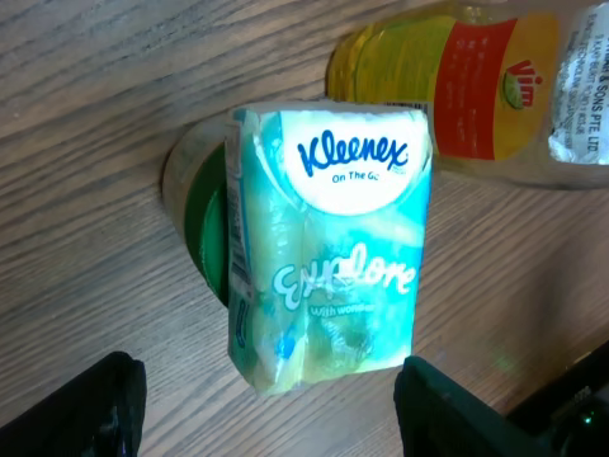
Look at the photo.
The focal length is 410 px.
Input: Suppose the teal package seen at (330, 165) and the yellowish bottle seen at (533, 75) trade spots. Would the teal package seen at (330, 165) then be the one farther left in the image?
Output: no
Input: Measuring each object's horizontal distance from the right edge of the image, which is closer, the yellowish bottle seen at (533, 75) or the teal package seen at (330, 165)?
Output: the yellowish bottle
